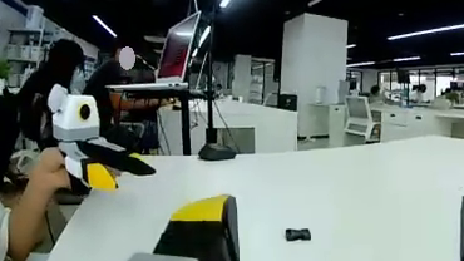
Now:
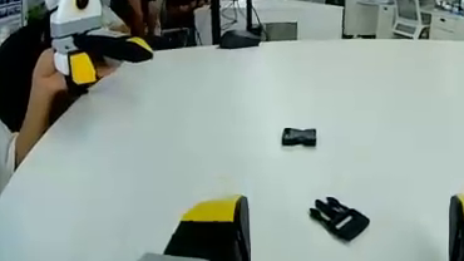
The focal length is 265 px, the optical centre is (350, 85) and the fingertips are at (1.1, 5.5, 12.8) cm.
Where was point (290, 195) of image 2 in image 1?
out of view
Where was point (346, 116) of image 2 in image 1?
[328, 215]
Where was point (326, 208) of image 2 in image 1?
out of view
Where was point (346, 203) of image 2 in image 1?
out of view
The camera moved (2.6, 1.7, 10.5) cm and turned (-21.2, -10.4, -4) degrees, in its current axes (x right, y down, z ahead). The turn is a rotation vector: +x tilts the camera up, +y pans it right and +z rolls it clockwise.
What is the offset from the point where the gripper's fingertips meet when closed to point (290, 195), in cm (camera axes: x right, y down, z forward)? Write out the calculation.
Match in image 1: out of view, so can't triangulate
Depth by eye ≈ 15.2 cm
Right of the camera ≈ -3.7 cm
Down from the camera ≈ 6.8 cm
From the fingertips = (right, down, depth) - fingertips = (-3.7, 6.8, 15.2) - (1.1, 5.5, 12.8) = (-4.8, 1.3, 2.4) cm
Between the fingers? no
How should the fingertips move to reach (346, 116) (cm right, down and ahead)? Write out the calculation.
Match in image 1: (328, 215)
Lens distortion: too large to triangulate
Depth by eye ≈ 26.4 cm
Right of the camera = (x - centre x) * depth / focal length = (346 - 350) * 26.4 / 265 = -0.4 cm
Down from the camera = (y - centre y) * depth / focal length = (116 - 85) * 26.4 / 265 = 3.1 cm
From the fingertips = (right, down, depth) - fingertips = (-0.4, 3.1, 26.4) - (1.1, 5.5, 12.8) = (-1.5, -2.4, 13.6) cm
Between the fingers? no
